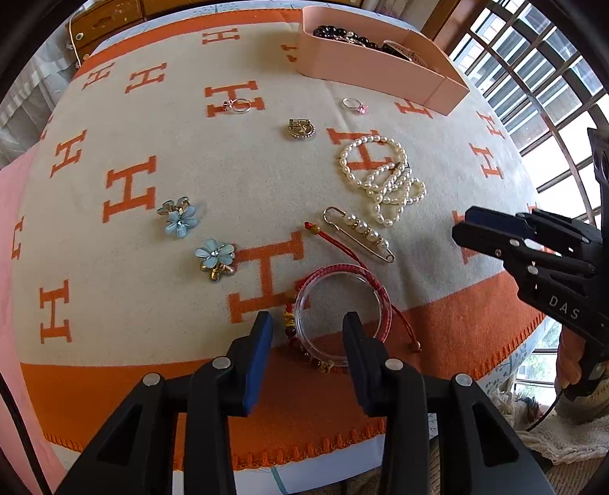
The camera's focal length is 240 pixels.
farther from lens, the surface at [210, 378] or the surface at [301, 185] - the surface at [301, 185]
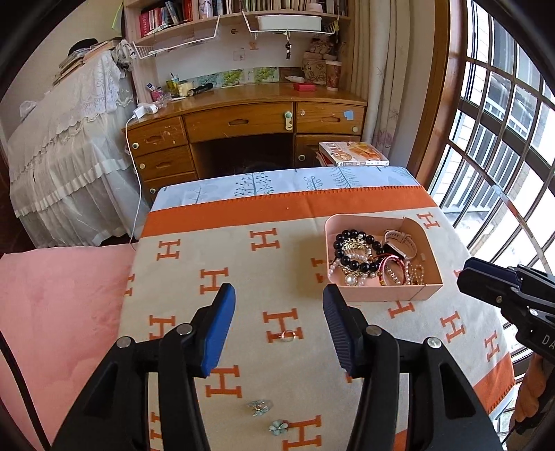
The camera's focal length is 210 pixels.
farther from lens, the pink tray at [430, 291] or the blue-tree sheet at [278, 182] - the blue-tree sheet
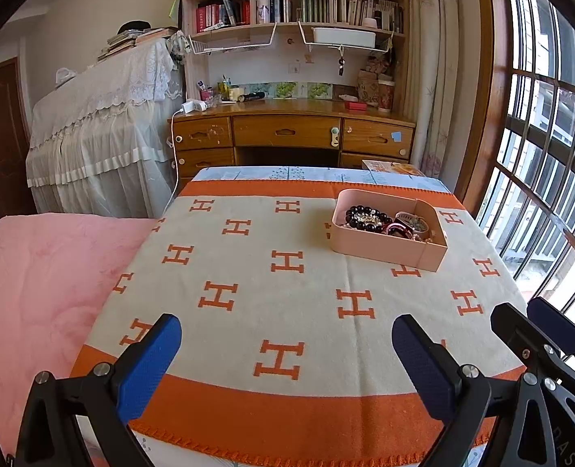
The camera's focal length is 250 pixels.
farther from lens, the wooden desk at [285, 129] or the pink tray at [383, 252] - the wooden desk
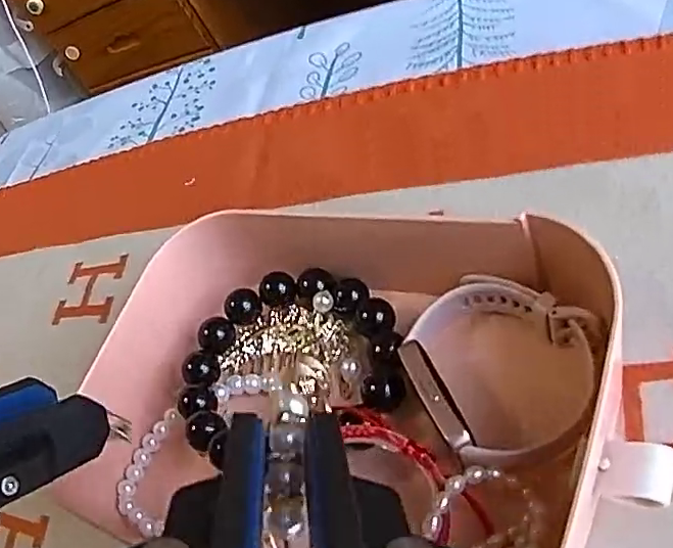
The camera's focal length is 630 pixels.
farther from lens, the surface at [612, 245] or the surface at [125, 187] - the surface at [125, 187]
